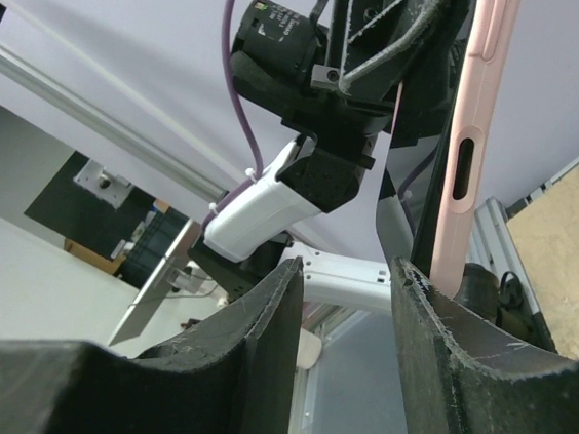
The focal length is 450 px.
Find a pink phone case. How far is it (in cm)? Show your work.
Position in the image: (453, 258)
Endpoints: (452, 120), (489, 128)
Span in the image = sqrt((489 - 452)**2 + (128 - 120)**2) = 38 px
Real span ~ 1.1 cm
Distance from the camera = focal length * real span / span in the image = 450 * 1.1 / 38 = 13.0 cm
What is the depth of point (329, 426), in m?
0.81
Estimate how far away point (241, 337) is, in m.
0.08
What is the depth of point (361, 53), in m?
0.20
